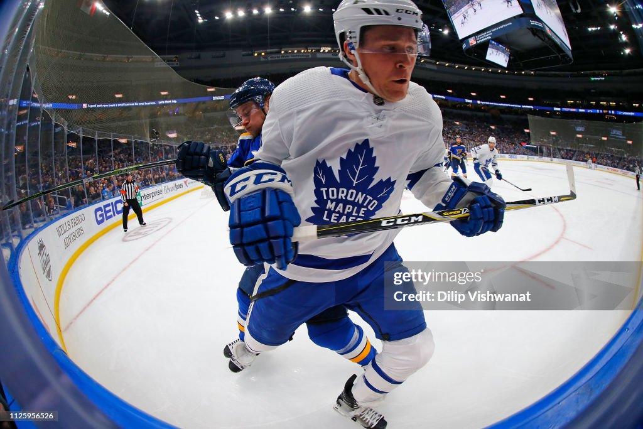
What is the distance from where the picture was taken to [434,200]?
1325 mm

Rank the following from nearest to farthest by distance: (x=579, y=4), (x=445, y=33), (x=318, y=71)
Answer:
(x=318, y=71) → (x=579, y=4) → (x=445, y=33)

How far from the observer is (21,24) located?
1126 mm

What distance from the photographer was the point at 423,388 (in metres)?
1.54

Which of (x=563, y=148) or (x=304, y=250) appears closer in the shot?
(x=304, y=250)

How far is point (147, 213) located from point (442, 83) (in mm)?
11440

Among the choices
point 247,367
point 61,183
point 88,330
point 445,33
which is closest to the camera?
point 247,367

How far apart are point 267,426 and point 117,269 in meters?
2.87

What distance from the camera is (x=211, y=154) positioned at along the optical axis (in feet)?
5.13

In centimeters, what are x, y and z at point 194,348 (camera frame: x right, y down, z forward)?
(-75, 79, 196)

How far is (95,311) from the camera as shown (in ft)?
8.21

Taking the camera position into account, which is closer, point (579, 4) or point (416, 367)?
point (416, 367)

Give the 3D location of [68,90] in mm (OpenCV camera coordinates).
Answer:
(-2911, -1425, 3807)

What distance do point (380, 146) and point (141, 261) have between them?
3.48m

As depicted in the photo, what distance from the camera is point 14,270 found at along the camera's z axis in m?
1.26

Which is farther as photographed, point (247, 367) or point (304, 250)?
point (247, 367)

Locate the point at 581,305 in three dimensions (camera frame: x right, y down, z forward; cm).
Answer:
(174, 61, 222)

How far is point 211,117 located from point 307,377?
10005 mm

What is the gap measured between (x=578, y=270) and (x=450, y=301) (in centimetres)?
134

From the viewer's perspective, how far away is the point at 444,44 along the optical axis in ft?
30.7

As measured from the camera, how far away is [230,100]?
5.90ft

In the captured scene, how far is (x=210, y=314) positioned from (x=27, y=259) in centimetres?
111

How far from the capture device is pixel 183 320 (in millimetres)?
2291
